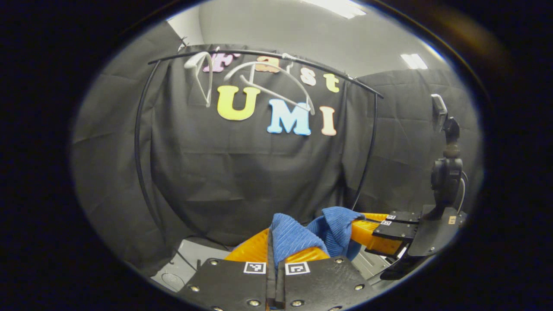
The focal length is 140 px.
The photo places the spot at pixel (291,253) at a depth of 77 millimeters.
The range from the camera to the spot at pixel (341,74) is 376 millimeters.
The Euclidean distance from the spot at pixel (284,150) to the spot at pixel (370,109) measures 997 millimeters.
